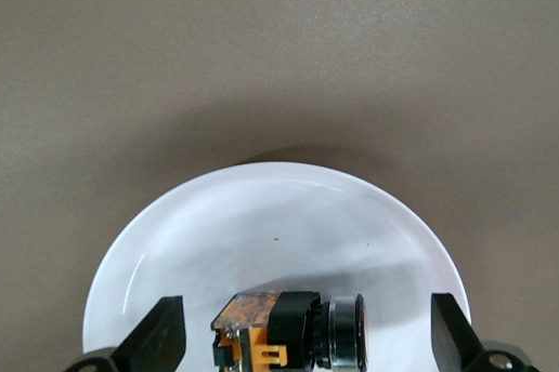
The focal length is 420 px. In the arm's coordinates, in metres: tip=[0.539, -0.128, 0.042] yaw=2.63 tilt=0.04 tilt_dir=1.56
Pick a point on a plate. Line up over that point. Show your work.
Plate: at (261, 226)
Spot straight below the gripper: (310, 252)
Offset right in the image ≈ -0.024 m
Offset up in the image ≈ 0.015 m
Image right, in the arm's axes = (cos(yaw), sin(yaw)) = (cos(2.63), sin(2.63)) = (-0.872, 0.490)
Image up, in the arm's axes = (-sin(yaw), cos(yaw)) = (-0.490, -0.872)
Move = offset right × image right + offset up × image up = -0.024 × (-0.872, 0.490) + 0.015 × (-0.490, -0.872) = (0.014, -0.025) m
Goal = tip + move = (0.539, -0.128) + (0.014, -0.025) = (0.553, -0.153) m
Distance to move = √(0.014² + (-0.025)²) = 0.029 m
Already lined up (within 0.02 m)? 0.029 ≥ 0.02, so no
